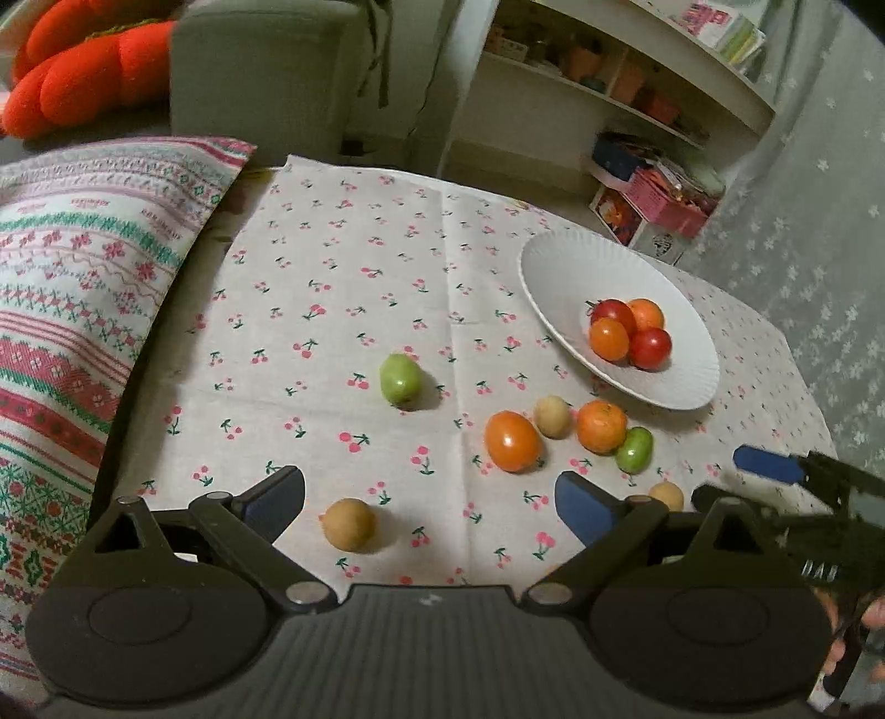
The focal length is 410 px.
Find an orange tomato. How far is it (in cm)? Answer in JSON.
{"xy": [514, 445], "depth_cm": 23.4}
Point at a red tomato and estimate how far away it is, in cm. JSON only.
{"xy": [650, 345], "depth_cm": 29.7}
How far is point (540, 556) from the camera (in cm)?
21.7
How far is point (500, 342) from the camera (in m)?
0.31
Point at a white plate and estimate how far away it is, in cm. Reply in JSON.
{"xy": [569, 268], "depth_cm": 36.3}
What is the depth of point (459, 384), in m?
0.28
